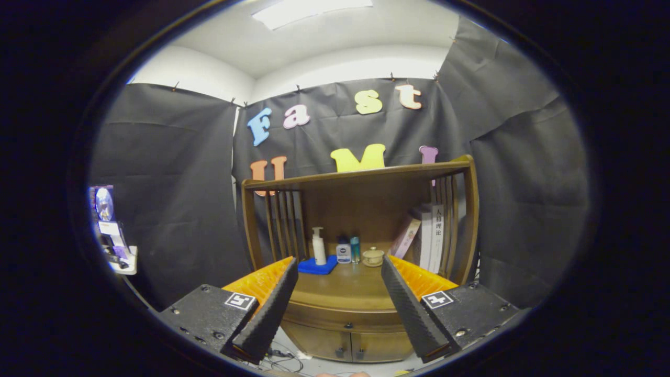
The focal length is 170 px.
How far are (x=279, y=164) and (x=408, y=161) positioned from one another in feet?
2.916

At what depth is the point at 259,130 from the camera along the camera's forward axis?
1215mm

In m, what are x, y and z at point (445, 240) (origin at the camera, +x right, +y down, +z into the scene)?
(0.320, 0.171, 0.417)

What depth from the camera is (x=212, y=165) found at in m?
0.996

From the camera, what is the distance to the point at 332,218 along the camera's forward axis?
2.294ft

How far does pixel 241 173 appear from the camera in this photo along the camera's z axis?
1.182 metres

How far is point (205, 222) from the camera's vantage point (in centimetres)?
86.2

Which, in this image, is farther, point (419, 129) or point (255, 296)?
point (419, 129)

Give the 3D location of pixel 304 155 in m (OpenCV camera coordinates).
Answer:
(-0.244, -0.287, 1.141)

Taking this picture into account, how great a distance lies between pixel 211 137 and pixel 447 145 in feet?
5.879

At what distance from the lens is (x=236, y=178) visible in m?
1.183

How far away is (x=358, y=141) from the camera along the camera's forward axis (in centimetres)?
109.3

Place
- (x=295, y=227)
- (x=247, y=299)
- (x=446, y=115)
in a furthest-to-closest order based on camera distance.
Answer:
1. (x=446, y=115)
2. (x=295, y=227)
3. (x=247, y=299)

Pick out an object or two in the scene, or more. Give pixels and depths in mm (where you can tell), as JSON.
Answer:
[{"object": "wooden cabinet", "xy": [361, 319]}, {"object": "countertop", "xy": [340, 285], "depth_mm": 464}]

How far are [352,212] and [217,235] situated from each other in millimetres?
980

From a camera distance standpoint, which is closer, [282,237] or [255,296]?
[255,296]

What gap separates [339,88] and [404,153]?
2.725 feet

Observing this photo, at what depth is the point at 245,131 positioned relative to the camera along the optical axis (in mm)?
1247
